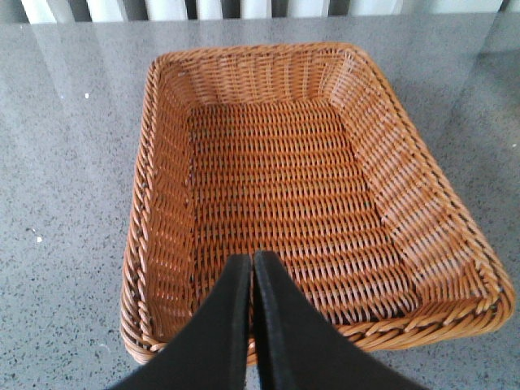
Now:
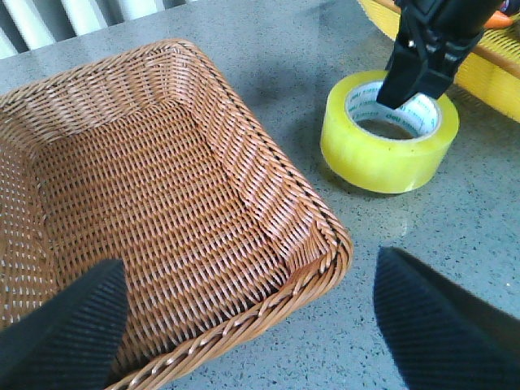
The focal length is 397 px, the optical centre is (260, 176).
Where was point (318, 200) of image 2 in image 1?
[482, 239]
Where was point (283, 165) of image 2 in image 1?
[446, 193]
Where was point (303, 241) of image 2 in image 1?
[448, 276]
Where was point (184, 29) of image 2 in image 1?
[344, 39]
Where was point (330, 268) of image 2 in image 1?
[487, 312]
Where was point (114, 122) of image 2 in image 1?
[267, 104]
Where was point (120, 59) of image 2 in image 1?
[293, 49]
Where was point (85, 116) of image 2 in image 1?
[244, 91]
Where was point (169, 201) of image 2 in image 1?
[305, 192]
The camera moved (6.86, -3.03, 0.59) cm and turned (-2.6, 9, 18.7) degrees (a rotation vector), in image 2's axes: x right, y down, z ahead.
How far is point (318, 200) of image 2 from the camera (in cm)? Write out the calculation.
In image 1: (482, 239)
Lens distortion: small
Without the rotation = (482, 239) rotated by (2.6, -9, -18.7) degrees = (412, 158)
Parallax in x = 412 - 318 = 94 px
Pixels from centre = 412 - 260 = 152 px
Depth = (focal length × move right - pixels from centre × move ahead) / parallax = (397 × 6.86 - 152 × 0.59) / 94 = (2723.42 - 89.68) / 94 = 2633.74 / 94 = 28.0 cm
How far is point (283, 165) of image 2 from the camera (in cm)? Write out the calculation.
In image 1: (446, 193)
Lens distortion: small
Without the rotation = (446, 193) rotated by (2.6, -9, -18.7) degrees = (369, 127)
Parallax in x = 369 - 283 = 86 px
Pixels from centre = 369 - 260 = 109 px
Depth = (focal length × move right - pixels from centre × move ahead) / parallax = (397 × 6.86 - 109 × 0.59) / 86 = (2723.42 - 64.31) / 86 = 2659.11 / 86 = 30.9 cm
